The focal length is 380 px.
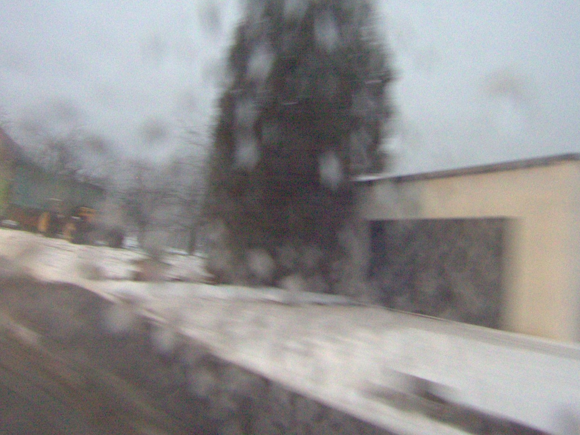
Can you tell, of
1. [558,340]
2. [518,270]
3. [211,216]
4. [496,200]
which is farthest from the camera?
[211,216]

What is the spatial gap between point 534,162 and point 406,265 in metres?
3.48

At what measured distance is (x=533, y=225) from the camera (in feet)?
22.5

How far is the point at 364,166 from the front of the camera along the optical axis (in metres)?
10.1

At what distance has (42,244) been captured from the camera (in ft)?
37.6

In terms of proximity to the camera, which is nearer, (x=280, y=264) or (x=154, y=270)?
(x=154, y=270)

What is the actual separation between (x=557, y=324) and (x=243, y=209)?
6327 mm

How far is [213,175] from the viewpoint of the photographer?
907cm

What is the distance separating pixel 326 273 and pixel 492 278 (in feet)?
12.3

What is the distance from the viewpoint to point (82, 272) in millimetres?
8004

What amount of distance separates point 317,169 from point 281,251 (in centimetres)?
205

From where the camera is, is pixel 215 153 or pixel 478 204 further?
pixel 215 153

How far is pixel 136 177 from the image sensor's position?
18.6m

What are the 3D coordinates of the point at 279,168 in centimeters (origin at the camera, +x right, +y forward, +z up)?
(-22, 855, 104)

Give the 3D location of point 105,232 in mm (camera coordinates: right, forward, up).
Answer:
(-6679, 14054, -532)

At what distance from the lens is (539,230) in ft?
22.2

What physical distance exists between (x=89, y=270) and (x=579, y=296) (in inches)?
376

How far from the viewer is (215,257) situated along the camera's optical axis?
8.99 meters

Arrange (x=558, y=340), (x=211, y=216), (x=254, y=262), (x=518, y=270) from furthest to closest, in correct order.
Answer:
(x=211, y=216) > (x=254, y=262) > (x=518, y=270) > (x=558, y=340)

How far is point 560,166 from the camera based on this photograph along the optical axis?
21.7 ft

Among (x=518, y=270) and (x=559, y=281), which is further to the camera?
(x=518, y=270)

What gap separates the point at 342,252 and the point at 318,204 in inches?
58.2

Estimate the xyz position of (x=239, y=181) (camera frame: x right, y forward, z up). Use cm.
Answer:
(-111, 860, 77)
